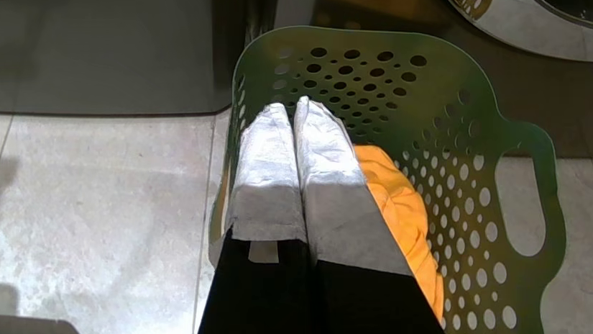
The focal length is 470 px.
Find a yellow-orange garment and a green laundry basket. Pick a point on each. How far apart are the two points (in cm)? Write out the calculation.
Yellow-orange garment: pixel (400, 203), depth ≈ 55.8 cm
Green laundry basket: pixel (397, 82), depth ≈ 58.3 cm
Gap in the image plane ≈ 14.8 cm
Depth gap = 58.3 - 55.8 = 2.5 cm
Straight-line distance = sqrt(gap in the image plane^2 + depth gap^2) = sqrt(14.8^2 + 2.5^2) = 15.0 cm
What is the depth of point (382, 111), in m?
0.635
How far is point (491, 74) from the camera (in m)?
0.581
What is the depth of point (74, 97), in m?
0.725
